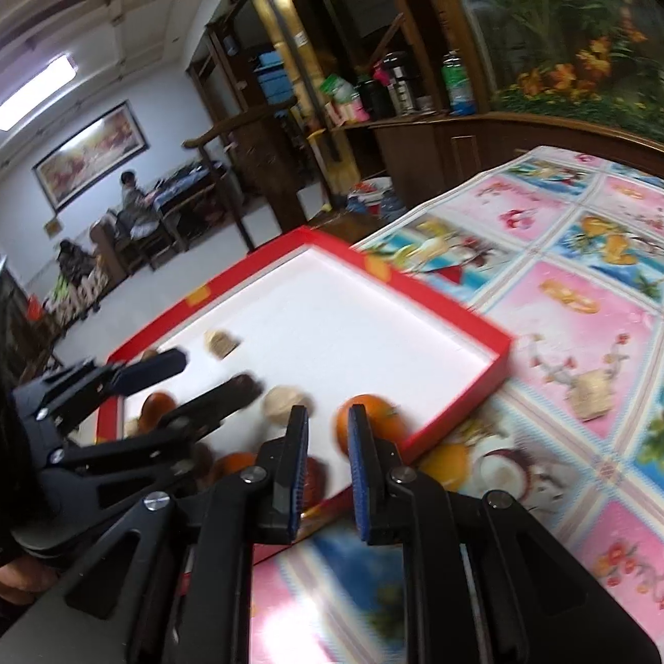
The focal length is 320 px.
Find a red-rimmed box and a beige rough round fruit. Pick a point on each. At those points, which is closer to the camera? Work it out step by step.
Red-rimmed box: at (338, 305), depth: about 25.3 cm
Beige rough round fruit: at (278, 402), depth: about 18.0 cm
Depths: 18.0 < 25.3
Closer: beige rough round fruit
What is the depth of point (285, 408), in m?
0.175
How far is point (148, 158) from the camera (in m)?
3.642
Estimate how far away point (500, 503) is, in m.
0.063
